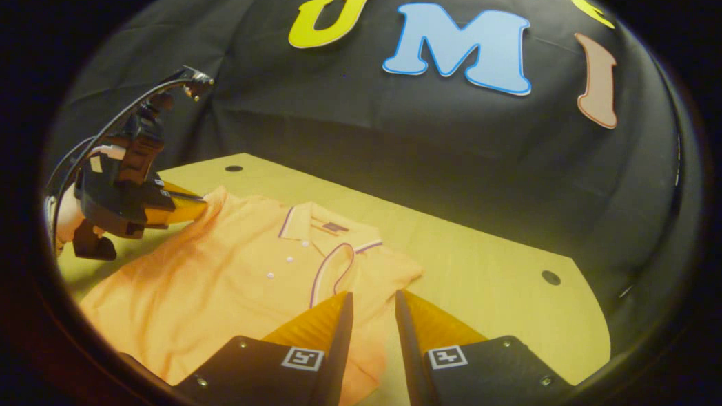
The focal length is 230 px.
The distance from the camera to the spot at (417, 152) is 19.1 in.
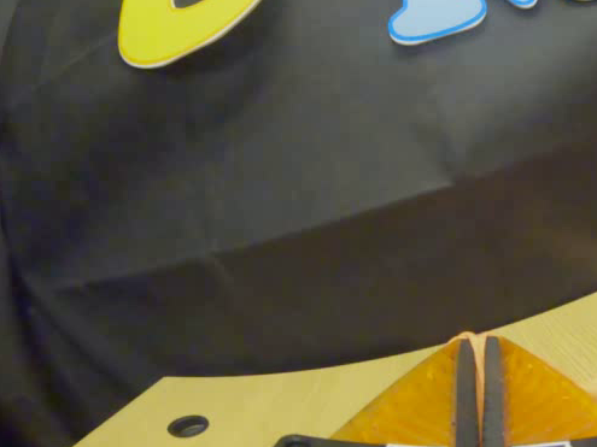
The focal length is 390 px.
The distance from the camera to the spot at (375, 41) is 16.1 in.
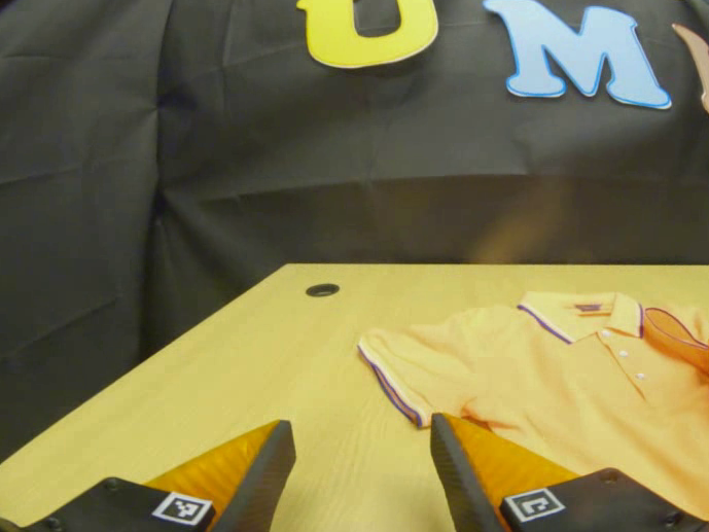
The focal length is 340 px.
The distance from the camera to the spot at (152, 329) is 36.4 in.
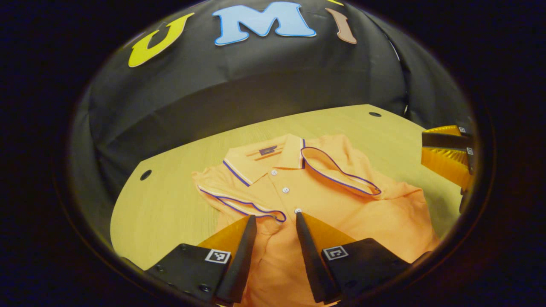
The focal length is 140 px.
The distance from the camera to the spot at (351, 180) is 7.0 in.
